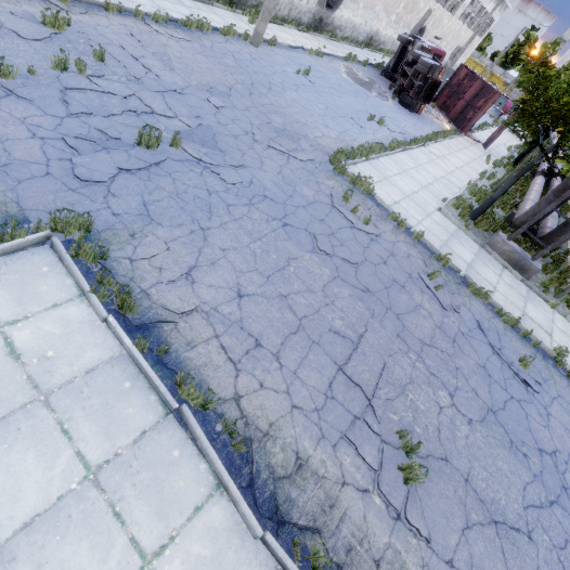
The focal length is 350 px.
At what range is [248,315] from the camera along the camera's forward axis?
18.9 feet

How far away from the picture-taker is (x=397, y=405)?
20.1 ft

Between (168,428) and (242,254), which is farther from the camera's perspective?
(242,254)

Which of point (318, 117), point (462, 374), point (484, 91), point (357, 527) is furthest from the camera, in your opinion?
point (484, 91)

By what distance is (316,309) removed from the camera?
665cm

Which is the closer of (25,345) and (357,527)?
(25,345)

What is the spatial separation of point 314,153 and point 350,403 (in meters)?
8.22

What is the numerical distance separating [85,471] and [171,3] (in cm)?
1771

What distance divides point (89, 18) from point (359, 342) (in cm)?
1199

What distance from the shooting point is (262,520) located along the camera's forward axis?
13.4 feet

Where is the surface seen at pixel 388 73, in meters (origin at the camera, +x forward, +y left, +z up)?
(25.70, -7.73, 15.97)

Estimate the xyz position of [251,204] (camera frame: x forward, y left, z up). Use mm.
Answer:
(7764, 766, 1849)

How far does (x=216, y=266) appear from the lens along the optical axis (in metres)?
6.10

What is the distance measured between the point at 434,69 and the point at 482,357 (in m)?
18.9

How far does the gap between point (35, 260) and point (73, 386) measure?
191 cm

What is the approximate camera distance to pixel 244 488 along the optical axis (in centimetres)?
419

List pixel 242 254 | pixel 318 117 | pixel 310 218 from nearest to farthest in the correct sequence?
pixel 242 254 < pixel 310 218 < pixel 318 117

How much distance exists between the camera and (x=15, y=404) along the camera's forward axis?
141 inches

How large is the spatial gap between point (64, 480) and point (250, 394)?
231cm

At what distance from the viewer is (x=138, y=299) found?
4978 millimetres

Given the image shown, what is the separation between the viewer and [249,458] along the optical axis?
442cm

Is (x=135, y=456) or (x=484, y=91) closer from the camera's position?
(x=135, y=456)

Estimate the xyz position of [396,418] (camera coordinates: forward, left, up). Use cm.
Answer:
(595, -181, -219)
